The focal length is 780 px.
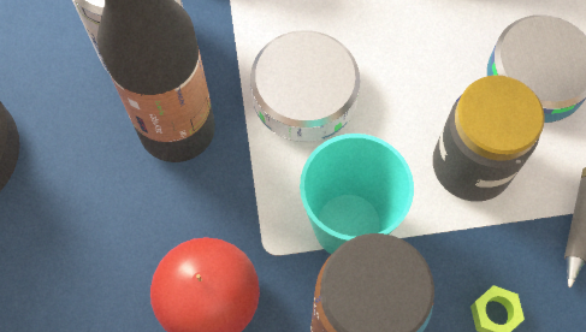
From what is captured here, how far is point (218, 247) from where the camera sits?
1.723 feet

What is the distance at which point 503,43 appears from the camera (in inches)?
24.03

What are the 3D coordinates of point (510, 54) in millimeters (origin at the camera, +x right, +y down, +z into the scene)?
(172, -88, 607)

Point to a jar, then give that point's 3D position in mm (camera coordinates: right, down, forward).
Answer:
(370, 306), at (41, 76, 416)

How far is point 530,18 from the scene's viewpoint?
619 mm

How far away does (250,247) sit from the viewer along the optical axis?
58.6cm

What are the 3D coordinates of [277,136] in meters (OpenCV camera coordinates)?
(-0.012, -0.023, 0.619)

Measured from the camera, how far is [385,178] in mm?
550

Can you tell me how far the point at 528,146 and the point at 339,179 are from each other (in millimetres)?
139

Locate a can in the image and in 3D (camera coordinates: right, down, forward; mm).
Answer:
[305,86], at (9, -61, 596)

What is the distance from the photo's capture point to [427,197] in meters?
0.599

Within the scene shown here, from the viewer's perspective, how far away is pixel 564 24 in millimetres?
617

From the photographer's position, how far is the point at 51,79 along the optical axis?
638mm
